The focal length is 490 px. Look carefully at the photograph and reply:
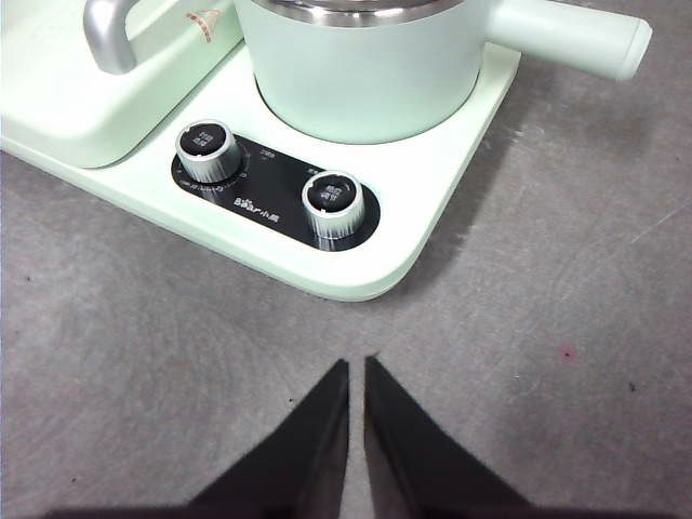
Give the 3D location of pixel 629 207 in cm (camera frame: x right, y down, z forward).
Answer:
(19.0, -3.5, 34.0)

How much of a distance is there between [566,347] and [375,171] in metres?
0.154

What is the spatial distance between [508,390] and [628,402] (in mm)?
65

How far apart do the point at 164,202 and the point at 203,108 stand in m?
0.077

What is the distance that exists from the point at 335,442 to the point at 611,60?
0.251 m

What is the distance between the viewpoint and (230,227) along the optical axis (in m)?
0.277

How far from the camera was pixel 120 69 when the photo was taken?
0.956 feet

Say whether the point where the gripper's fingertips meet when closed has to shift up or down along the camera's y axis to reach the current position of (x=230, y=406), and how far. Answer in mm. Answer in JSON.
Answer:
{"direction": "down", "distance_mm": 56}

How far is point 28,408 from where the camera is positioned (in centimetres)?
28.6

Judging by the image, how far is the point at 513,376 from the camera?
0.283m

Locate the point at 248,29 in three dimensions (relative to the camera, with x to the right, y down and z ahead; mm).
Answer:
(-60, -129, 276)

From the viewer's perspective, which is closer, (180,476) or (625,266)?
(180,476)

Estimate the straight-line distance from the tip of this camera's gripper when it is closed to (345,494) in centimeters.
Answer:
16.2

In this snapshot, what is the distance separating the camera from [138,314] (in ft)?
1.030

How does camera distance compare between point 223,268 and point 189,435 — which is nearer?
point 189,435

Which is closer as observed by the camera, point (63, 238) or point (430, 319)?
point (430, 319)

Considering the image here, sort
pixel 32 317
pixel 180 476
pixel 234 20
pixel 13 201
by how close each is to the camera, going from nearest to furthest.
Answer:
pixel 180 476, pixel 32 317, pixel 234 20, pixel 13 201

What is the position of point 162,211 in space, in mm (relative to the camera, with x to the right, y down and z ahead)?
(-113, -27, 288)

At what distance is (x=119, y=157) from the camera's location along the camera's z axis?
300 millimetres

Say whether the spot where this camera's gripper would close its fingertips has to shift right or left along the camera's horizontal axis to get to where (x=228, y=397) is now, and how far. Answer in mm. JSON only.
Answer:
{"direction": "left", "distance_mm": 74}

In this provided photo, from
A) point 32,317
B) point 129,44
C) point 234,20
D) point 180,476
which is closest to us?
point 180,476

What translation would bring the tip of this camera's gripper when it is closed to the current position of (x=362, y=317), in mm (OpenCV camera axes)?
(4, 8, 183)

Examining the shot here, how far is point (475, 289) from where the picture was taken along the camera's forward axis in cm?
31.3

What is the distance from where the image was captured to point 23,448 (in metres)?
0.274

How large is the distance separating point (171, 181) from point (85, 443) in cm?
15.7

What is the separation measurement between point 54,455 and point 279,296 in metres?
0.152

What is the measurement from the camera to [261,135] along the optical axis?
0.313 metres
